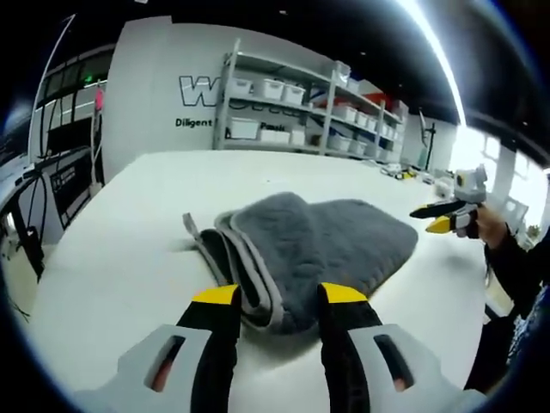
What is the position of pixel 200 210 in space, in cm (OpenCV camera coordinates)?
(-13.6, 0.9, 30.2)

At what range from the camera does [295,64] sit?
7.917 ft

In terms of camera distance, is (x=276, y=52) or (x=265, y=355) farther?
(x=276, y=52)

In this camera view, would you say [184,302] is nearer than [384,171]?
Yes

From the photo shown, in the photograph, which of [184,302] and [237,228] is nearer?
[184,302]

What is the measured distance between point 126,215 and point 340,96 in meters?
3.627

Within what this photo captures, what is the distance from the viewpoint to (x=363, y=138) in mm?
3606

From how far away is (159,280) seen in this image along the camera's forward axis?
5.87 inches

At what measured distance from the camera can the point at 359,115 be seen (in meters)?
2.782

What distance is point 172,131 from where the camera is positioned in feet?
6.755

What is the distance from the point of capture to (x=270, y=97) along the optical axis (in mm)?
1960

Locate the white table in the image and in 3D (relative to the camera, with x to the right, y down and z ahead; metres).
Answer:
(129, 232), at (-0.221, 0.040, 0.203)

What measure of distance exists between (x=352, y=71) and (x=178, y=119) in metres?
3.577

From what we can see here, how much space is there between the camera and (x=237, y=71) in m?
2.081

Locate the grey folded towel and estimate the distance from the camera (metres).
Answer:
(314,249), 0.173 metres

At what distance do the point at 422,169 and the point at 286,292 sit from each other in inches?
89.98

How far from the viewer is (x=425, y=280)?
0.614 feet

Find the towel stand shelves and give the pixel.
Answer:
(292, 107)

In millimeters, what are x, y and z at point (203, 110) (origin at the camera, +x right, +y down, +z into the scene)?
(-1054, -1333, 2176)

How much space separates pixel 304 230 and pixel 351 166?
0.968 metres
